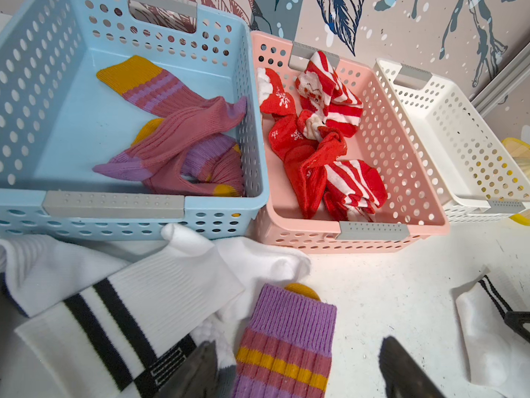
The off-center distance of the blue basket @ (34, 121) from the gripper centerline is 9.7 inches left.
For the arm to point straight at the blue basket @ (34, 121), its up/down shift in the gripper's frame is 1.9 inches up.
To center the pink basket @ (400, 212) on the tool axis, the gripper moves 5.6 inches right and 2.8 inches down.
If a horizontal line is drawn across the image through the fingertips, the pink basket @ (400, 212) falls above it.
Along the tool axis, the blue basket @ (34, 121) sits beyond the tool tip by 7.2 inches.
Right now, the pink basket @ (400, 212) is 11.2 inches from the gripper tips.
